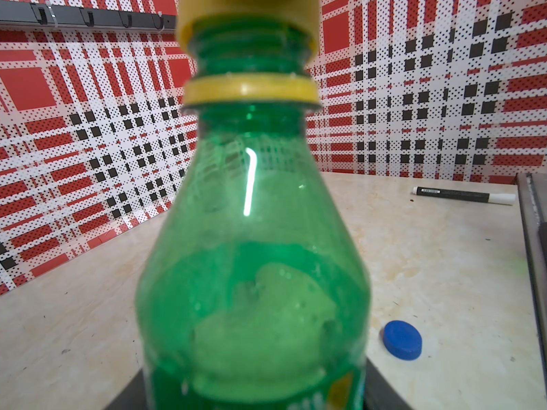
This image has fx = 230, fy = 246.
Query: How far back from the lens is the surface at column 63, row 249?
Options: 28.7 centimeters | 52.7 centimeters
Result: 52.7 centimeters
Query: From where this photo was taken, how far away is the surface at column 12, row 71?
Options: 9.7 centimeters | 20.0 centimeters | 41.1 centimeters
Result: 41.1 centimeters
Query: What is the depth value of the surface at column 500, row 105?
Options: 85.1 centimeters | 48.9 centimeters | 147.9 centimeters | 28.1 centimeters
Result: 48.9 centimeters
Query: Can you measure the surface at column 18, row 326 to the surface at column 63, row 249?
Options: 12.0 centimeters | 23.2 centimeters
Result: 23.2 centimeters
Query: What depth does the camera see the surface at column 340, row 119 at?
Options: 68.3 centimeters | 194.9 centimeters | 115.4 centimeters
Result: 68.3 centimeters
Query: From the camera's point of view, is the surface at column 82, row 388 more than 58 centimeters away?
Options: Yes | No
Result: No
